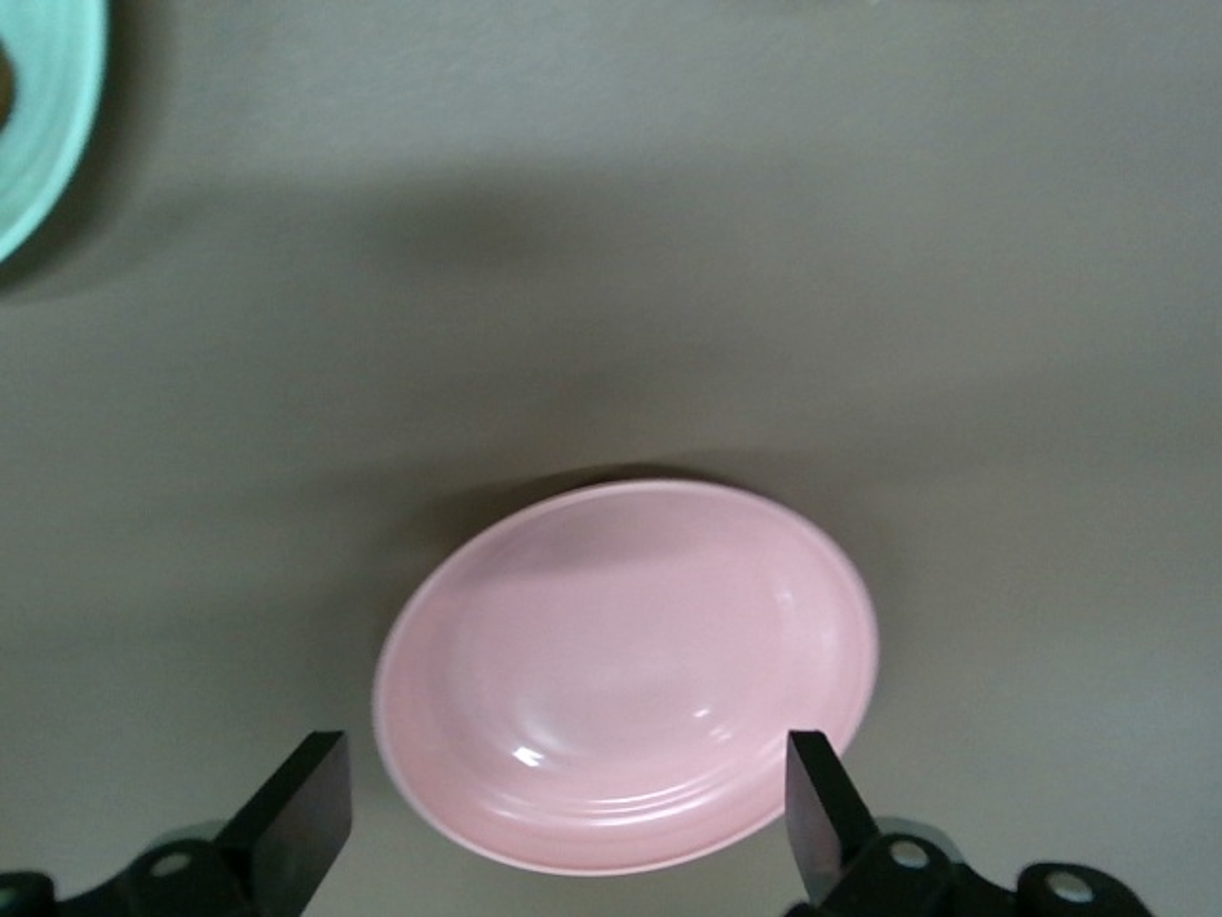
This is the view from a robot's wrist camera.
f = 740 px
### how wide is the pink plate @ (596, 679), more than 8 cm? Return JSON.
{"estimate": true}

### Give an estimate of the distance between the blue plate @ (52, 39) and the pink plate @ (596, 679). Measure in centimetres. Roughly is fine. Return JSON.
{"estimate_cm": 27}

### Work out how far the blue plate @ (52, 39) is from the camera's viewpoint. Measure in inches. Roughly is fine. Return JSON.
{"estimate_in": 7}

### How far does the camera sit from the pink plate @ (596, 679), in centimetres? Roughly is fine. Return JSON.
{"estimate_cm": 31}

